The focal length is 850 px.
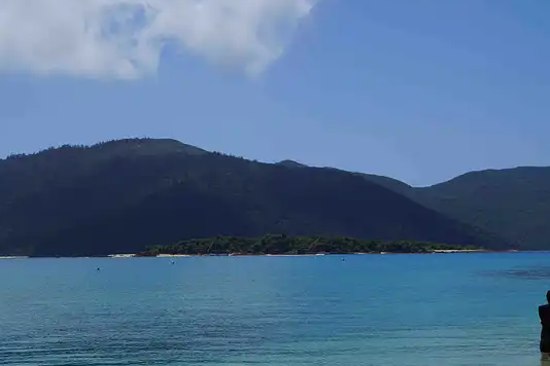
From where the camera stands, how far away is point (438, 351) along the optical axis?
86.4ft

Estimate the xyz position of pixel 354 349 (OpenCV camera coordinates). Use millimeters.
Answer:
(2631, 5498, 27702)

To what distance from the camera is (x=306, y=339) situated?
3124 cm

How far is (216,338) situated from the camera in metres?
32.7

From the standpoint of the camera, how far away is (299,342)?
99.1 feet

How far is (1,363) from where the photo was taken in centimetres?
2660

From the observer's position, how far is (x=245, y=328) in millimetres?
37072

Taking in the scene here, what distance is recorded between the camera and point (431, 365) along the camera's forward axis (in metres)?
22.8

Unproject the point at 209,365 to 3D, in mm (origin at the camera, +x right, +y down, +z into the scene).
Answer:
(-1884, 5296, 24518)

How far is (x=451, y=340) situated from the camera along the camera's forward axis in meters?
29.4

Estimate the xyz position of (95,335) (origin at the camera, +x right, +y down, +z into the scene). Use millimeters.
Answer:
(-7317, 6280, 35079)

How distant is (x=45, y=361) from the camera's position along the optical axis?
1056 inches
